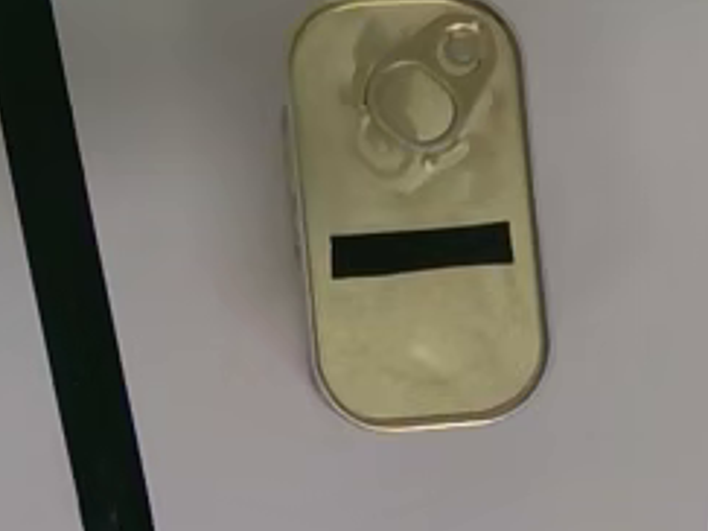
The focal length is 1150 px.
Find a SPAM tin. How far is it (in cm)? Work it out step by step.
Position in the image: (429, 345)
Endpoints: (298, 219), (530, 198)
Apparent span = √((530 - 298)² + (219 - 198)²) = 233 px
Actual span ≈ 5.5 cm
Depth = focal length · actual span / apparent span = 1150 · 5.5 / 233 = 27.1 cm
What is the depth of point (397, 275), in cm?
26.7
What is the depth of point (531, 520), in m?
0.318
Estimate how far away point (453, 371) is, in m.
0.268
